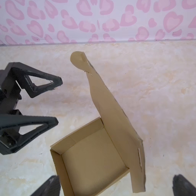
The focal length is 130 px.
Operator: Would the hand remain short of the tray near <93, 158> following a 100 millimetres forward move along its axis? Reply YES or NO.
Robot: YES.
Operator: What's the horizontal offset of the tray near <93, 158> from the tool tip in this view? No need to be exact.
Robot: Left: 58 millimetres.
